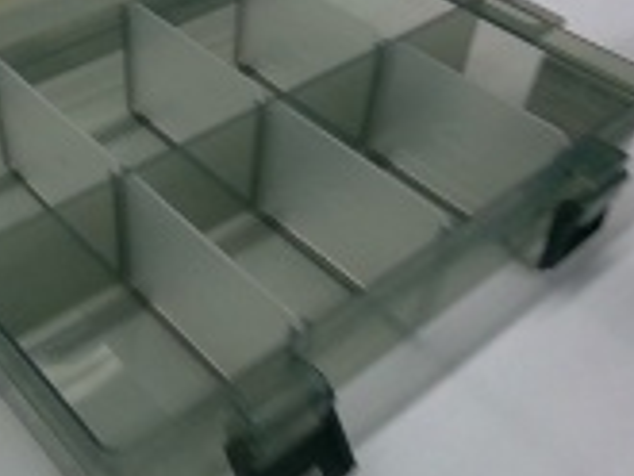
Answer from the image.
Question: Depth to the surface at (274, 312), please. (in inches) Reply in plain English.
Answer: The camera is separated from the surface at (274, 312) by 7.1 inches.

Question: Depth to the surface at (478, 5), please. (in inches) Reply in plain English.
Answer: The camera is separated from the surface at (478, 5) by 11.1 inches.

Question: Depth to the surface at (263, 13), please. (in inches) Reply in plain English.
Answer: The camera is separated from the surface at (263, 13) by 11.3 inches.

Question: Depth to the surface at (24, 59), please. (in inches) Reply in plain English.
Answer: The camera is separated from the surface at (24, 59) by 9.4 inches.

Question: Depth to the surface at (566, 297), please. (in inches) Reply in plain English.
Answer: The camera is separated from the surface at (566, 297) by 9.9 inches.

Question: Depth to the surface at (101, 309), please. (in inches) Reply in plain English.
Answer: The camera is separated from the surface at (101, 309) by 8.7 inches.

